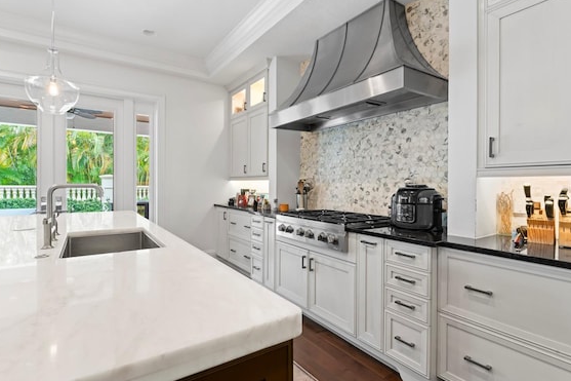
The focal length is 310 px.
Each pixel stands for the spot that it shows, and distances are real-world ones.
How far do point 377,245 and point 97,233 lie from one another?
1792mm

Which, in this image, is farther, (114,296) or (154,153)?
(154,153)

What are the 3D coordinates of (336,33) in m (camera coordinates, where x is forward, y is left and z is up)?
(3.01, -0.49, 1.53)

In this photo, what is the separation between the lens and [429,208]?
2114 mm

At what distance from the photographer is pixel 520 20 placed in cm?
169

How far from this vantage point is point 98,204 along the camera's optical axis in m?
4.04

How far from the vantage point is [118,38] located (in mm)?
3774

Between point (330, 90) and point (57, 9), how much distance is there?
2.99m

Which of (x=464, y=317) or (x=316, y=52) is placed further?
(x=316, y=52)

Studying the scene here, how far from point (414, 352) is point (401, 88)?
1.62 m

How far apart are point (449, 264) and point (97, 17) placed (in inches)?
160

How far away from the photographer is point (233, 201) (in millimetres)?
4877

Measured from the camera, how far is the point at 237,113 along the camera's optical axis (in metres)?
4.76

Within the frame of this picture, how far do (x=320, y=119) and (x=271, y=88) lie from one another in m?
1.06

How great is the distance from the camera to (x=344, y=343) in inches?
95.1

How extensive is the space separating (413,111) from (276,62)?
1.87 metres

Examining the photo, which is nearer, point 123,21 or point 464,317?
point 464,317

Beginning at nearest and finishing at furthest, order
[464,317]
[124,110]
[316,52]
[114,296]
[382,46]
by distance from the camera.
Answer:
1. [114,296]
2. [464,317]
3. [382,46]
4. [316,52]
5. [124,110]

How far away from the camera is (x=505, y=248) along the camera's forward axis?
163cm

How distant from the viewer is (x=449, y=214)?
78.6 inches

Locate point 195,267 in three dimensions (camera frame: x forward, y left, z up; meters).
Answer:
(1.05, 0.31, -0.26)

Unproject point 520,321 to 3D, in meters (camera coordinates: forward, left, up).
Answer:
(1.52, -1.11, -0.62)

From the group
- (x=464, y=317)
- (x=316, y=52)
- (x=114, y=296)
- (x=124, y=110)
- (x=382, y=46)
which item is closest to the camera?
(x=114, y=296)
